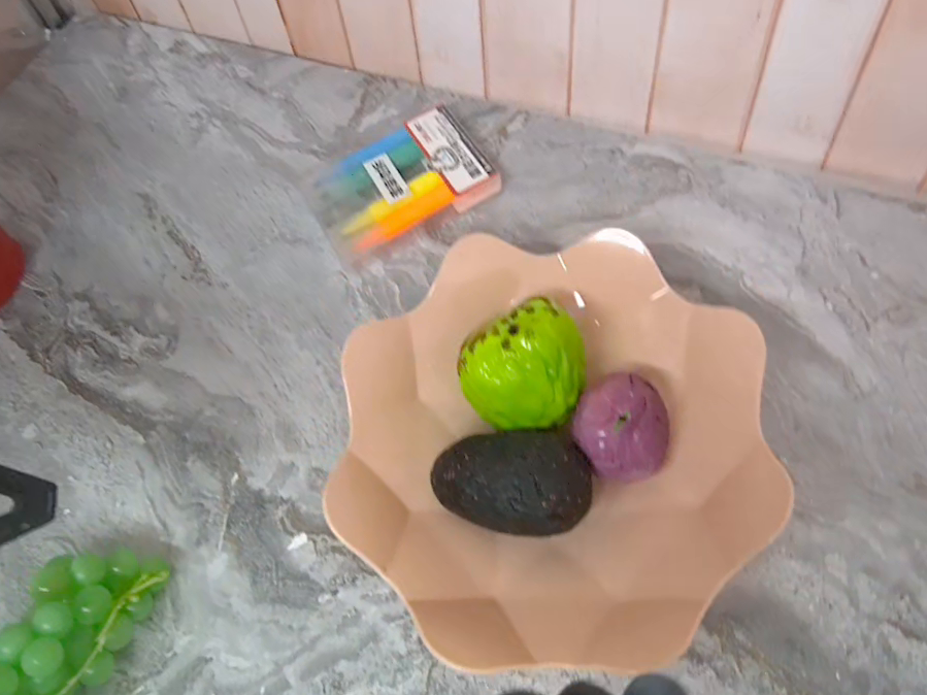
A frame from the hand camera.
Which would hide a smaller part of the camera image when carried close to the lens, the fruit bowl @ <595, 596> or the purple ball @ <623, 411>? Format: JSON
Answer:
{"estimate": "the purple ball"}
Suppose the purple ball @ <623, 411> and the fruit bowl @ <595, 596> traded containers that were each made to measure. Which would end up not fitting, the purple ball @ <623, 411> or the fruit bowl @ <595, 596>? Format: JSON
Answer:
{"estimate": "the fruit bowl"}
